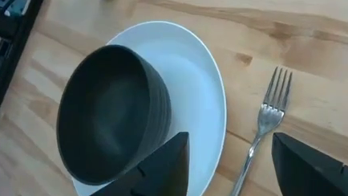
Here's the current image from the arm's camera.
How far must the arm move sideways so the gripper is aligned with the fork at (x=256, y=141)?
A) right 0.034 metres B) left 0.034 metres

A

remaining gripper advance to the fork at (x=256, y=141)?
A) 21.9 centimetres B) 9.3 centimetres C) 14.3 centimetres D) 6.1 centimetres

C

